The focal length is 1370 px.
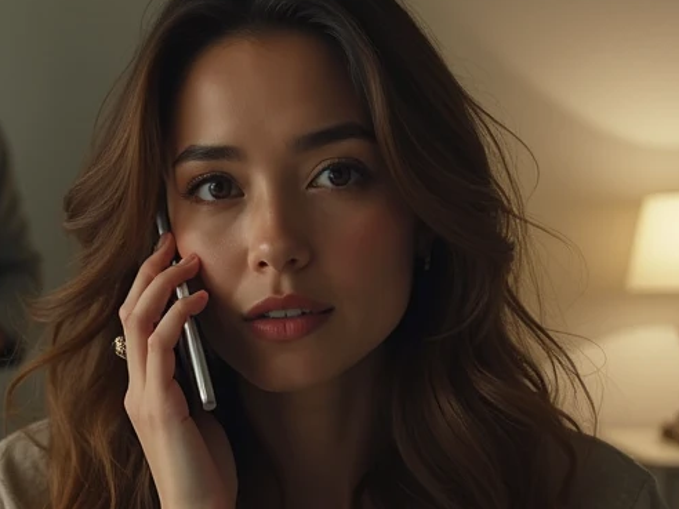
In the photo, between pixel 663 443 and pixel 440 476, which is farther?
pixel 663 443

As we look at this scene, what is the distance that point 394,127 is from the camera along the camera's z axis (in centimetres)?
120

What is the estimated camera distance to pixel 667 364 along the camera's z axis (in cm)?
410

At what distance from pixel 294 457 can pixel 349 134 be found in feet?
1.15

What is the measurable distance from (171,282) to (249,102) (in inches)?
6.8

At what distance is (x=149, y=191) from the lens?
124 cm

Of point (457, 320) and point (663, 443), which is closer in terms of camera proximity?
point (457, 320)

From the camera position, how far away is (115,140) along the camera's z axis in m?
1.27

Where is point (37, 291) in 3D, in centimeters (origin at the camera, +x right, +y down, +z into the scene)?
(-61, 8, 274)

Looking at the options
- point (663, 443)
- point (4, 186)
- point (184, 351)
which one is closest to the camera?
point (184, 351)

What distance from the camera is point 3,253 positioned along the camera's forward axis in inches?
107

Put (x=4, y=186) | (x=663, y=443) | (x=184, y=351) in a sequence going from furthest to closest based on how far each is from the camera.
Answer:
(x=663, y=443)
(x=4, y=186)
(x=184, y=351)

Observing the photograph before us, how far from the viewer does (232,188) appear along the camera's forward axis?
1.23m

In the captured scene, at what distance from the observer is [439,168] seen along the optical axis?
123cm

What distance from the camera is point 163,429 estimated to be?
3.97 feet

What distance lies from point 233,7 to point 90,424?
42cm

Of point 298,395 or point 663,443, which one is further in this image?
point 663,443

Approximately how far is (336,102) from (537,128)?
9.50 ft

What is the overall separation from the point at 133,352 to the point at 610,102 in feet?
9.98

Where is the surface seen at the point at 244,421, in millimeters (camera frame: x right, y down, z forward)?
(-96, 170, 1387)

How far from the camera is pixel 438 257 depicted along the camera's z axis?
1342 mm

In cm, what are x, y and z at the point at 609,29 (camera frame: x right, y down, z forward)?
(78, -65, 408)

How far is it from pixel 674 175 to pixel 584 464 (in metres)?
2.89
